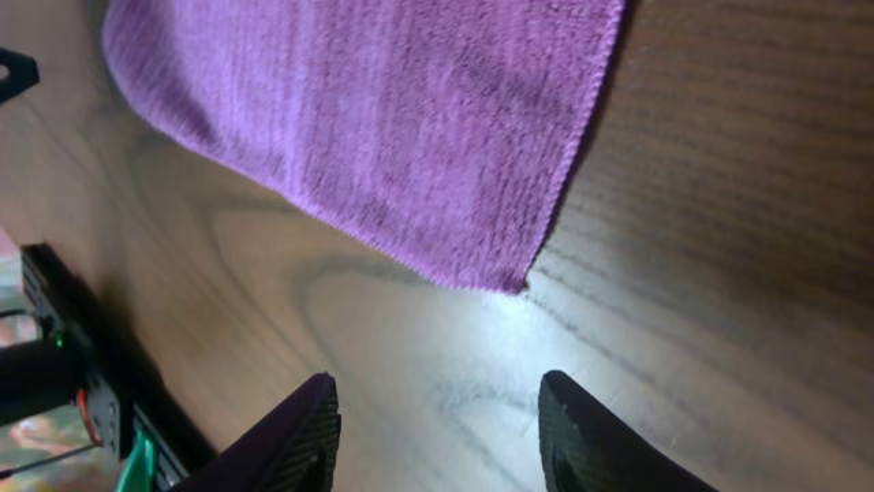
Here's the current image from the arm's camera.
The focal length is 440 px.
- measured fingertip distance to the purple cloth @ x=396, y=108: 4.4 in
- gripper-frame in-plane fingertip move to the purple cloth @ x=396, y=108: 0.6 in left, then 1.9 in up
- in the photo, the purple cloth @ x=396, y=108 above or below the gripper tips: above
